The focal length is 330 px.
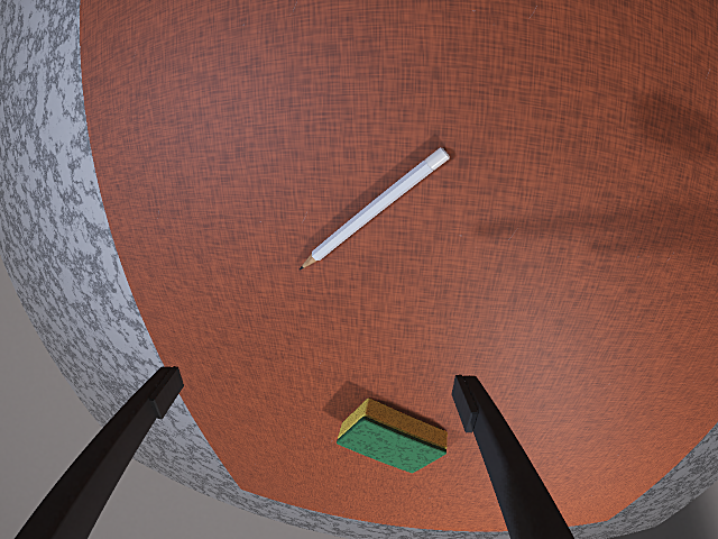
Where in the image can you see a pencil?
(378, 204)

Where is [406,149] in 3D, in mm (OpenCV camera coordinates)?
(31, -78, 207)

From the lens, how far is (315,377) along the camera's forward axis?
33.6 centimetres

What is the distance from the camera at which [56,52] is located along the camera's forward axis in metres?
1.012

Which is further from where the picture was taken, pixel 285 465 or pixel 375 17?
pixel 285 465

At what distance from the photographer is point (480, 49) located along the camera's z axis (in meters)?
0.164

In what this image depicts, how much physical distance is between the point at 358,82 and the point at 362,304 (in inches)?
6.79

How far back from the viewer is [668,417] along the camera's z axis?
0.274m

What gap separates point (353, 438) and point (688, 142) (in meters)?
0.419

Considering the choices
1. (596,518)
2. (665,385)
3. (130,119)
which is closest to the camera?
(130,119)

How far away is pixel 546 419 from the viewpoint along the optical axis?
30.6cm

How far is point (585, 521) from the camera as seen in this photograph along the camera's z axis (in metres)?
0.462

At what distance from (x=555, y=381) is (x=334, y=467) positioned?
343 millimetres

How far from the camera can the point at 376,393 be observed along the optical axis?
0.330 meters

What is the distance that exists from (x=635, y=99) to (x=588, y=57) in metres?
0.045

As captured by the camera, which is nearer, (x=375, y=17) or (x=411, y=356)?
(x=375, y=17)

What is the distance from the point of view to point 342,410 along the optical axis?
357 millimetres

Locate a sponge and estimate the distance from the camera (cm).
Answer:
(392, 437), 31.5 cm

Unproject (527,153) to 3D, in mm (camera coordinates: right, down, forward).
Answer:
(111, -76, 189)
